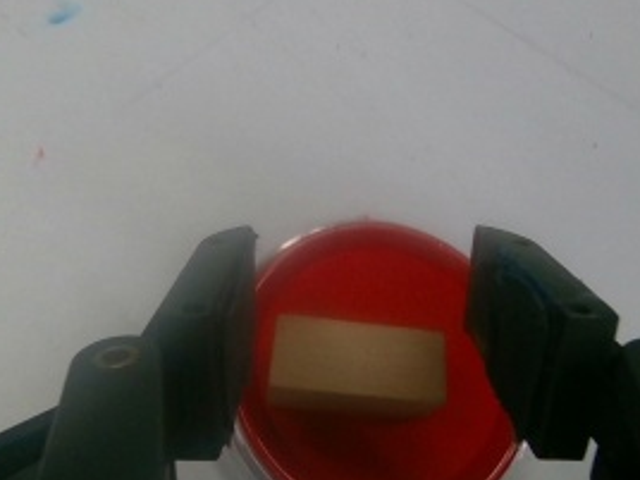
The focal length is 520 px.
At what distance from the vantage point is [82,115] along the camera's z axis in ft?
0.547

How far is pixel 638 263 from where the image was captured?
0.553ft

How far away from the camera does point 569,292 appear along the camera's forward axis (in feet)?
0.243

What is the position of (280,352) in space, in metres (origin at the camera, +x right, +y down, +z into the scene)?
(-0.007, 0.019, 0.086)

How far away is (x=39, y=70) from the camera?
172mm

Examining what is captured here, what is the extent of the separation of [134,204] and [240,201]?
31 millimetres

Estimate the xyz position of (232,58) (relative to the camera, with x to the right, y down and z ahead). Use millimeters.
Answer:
(-31, -64, 186)

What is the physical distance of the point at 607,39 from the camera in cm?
21.8

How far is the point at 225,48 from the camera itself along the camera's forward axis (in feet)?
0.615

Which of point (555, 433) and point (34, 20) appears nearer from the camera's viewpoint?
point (555, 433)

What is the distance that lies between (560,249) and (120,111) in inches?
5.88

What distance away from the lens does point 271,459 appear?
11.2cm

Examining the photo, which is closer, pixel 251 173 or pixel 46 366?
pixel 46 366

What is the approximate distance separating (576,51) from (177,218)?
0.565ft

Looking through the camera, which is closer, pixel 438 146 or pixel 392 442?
pixel 392 442

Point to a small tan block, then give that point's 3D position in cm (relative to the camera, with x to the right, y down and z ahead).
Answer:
[359, 364], at (0.7, 2.1, 8.6)

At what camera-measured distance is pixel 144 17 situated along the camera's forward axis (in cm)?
18.9

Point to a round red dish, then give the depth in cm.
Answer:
(366,469), 11.4 cm

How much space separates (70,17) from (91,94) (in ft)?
0.120
